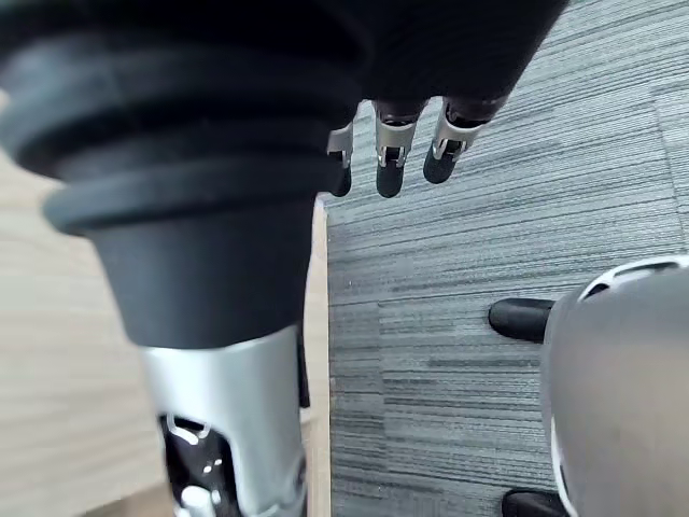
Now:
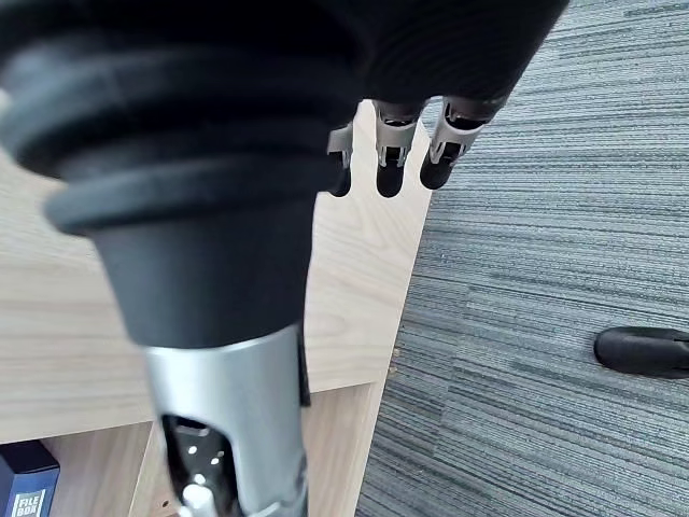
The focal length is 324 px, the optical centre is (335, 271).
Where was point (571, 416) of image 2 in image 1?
[485, 395]
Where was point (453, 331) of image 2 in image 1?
[375, 347]
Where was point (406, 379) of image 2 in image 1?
[347, 404]
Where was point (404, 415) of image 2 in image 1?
[353, 439]
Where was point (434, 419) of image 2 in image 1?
[379, 434]
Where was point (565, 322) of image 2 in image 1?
[459, 314]
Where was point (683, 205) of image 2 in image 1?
[517, 195]
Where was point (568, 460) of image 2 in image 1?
[495, 435]
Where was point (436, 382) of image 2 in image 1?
[373, 399]
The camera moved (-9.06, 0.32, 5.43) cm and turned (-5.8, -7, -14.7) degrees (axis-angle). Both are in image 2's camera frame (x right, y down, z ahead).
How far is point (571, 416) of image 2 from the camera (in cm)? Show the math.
Match in image 1: (485, 395)
Lens distortion: small
Corrected for the turn = (485, 395) rotated by (5.8, 7, 14.7) degrees = (494, 404)
Parallax in x = 494 - 571 = -77 px
Pixels from centre = 494 - 335 = 159 px
Depth = (focal length × move right - pixels from centre × move ahead) / parallax = (324 × (-9.06) - 159 × 5.43) / (-77) = (-2935.44 - 863.37) / (-77) = -3798.81 / (-77) = 49.3 cm
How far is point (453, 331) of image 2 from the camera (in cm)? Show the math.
Match in image 1: (375, 347)
Lens distortion: small
Corrected for the turn = (375, 347) rotated by (5.8, 7, 14.7) degrees = (398, 327)
Parallax in x = 398 - 453 = -55 px
Pixels from centre = 398 - 335 = 63 px
Depth = (focal length × move right - pixels from centre × move ahead) / parallax = (324 × (-9.06) - 63 × 5.43) / (-55) = (-2935.44 - 342.09) / (-55) = -3277.53 / (-55) = 59.6 cm
